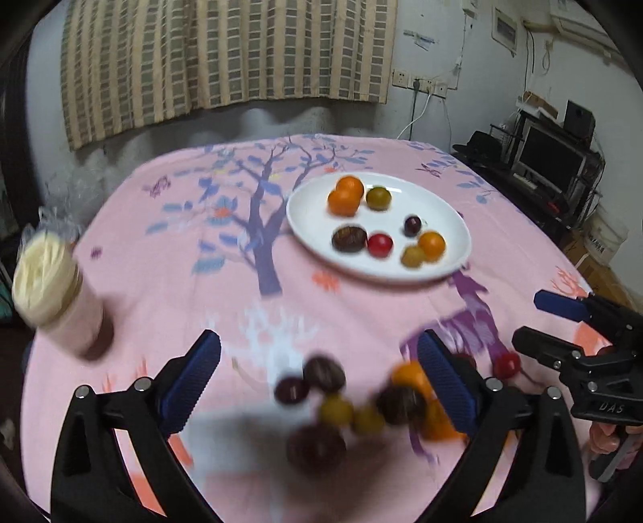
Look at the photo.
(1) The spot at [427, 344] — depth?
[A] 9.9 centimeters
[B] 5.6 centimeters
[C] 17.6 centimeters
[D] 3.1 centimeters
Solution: [A] 9.9 centimeters
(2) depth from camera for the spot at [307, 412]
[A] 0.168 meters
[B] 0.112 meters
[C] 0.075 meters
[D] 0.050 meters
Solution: [A] 0.168 meters
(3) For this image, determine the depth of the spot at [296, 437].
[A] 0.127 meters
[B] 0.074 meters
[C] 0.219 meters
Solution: [A] 0.127 meters
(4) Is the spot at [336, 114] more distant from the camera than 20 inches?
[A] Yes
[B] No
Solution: [A] Yes
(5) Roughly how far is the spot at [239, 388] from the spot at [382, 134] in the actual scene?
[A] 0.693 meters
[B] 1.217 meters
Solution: [B] 1.217 meters
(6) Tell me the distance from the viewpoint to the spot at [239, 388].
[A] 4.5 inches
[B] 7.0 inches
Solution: [B] 7.0 inches
